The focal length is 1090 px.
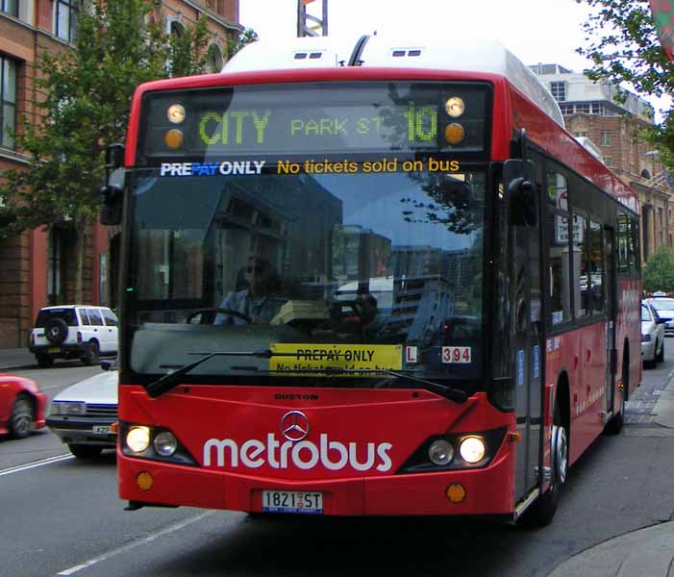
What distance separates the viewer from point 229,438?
6.50 meters

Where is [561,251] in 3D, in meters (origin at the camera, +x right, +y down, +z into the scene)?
(1.81, -0.30, 8.80)

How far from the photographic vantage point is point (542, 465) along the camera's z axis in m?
7.84

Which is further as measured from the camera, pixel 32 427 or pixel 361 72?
pixel 32 427

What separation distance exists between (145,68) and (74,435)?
2361 cm

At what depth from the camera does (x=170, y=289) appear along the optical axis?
6684mm

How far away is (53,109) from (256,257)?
28.9 meters

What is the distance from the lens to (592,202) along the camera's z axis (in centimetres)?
1076

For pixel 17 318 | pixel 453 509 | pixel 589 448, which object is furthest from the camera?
pixel 17 318

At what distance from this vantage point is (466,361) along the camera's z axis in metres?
6.33

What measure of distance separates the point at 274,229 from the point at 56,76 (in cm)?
2881

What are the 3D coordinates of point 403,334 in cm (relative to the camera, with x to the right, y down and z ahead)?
(38, 26, 633)

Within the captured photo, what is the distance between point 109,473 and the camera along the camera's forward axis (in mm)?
11164

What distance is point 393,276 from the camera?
251 inches

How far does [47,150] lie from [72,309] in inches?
194

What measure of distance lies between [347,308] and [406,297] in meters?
0.35

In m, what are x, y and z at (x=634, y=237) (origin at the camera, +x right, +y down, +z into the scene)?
(4.17, -0.72, 15.34)

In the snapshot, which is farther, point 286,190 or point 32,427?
point 32,427

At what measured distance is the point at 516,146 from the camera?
21.8ft

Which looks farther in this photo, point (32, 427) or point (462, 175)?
point (32, 427)

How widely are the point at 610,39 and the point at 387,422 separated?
18191mm

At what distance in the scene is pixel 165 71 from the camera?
113 feet

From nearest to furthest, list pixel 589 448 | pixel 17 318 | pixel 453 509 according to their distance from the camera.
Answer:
pixel 453 509 < pixel 589 448 < pixel 17 318
